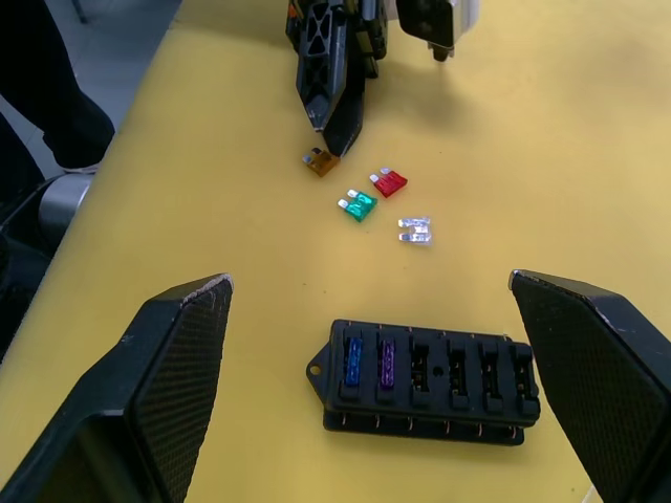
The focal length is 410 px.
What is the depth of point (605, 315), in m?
0.069
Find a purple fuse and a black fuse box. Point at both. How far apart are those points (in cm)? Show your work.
Purple fuse: at (388, 345), depth ≈ 18.2 cm
Black fuse box: at (385, 379), depth ≈ 17.4 cm
Difference in the image plane ≈ 1.3 cm
Depth difference = 18.2 − 17.4 = 0.8 cm
Distance = √(difference in the image plane² + depth difference²) = √(1.3² + 0.8²) = 1.5 cm
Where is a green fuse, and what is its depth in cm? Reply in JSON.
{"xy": [362, 203], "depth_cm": 24.2}
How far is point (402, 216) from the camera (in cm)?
24.9
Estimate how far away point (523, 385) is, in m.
0.180
